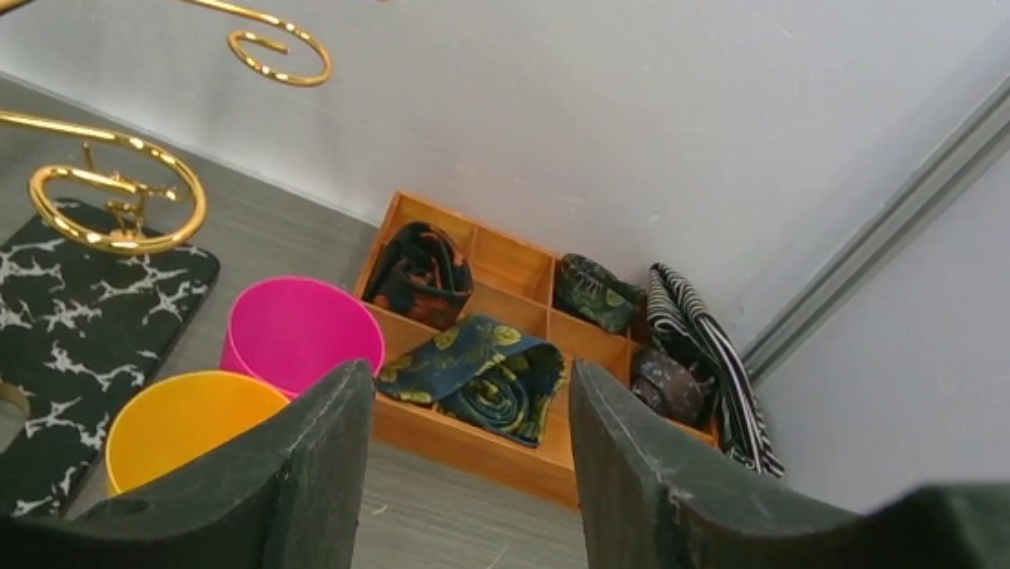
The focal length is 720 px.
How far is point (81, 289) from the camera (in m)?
0.517
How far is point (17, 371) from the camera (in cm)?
45.5
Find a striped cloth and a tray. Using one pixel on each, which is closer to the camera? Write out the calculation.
Striped cloth: at (680, 321), depth ≈ 65.6 cm
Tray: at (511, 267), depth ≈ 74.6 cm
Comparison: 65.6 < 74.6
Closer to the camera: striped cloth
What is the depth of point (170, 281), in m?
0.555
